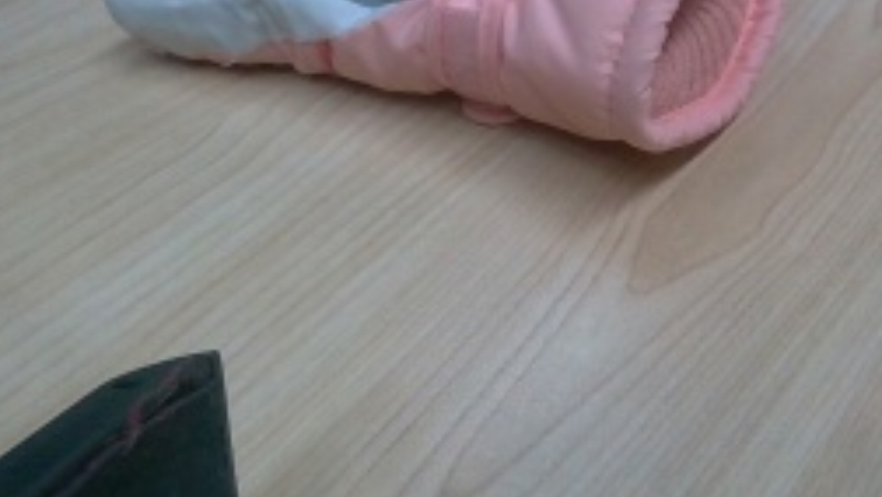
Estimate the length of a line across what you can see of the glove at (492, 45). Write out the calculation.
Real size ≈ 17.8 cm
Edge pixels: (155, 45), (768, 45)
Apparent size = 768 - 155 = 613 px
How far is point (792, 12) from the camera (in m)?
0.224
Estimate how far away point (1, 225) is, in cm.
19.0
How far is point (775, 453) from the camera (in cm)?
13.2
